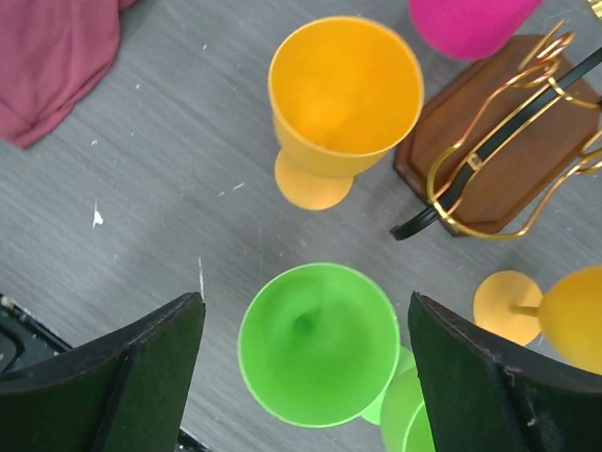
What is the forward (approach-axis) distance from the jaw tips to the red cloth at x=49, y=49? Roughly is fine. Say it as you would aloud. twenty-eight centimetres
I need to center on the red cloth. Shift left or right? left
